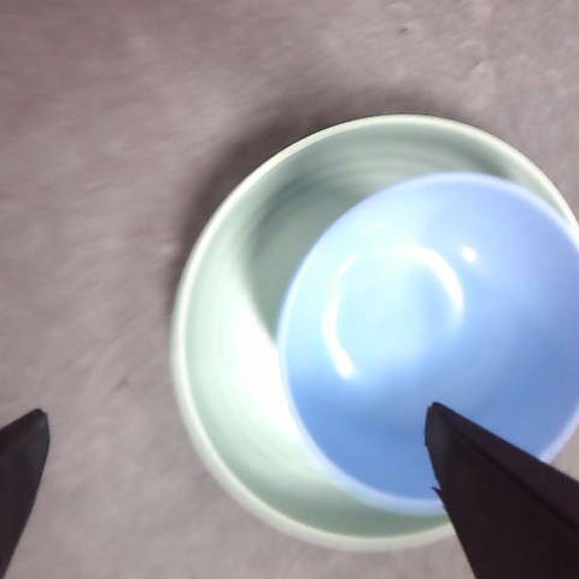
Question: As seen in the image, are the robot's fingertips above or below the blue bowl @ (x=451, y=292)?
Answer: Below.

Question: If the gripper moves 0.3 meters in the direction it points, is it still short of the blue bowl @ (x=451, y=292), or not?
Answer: No.

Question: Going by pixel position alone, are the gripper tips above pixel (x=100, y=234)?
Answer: No.

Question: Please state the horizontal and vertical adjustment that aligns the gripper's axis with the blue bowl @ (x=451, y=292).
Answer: Right by 4.0 inches / down by 0.9 inches.

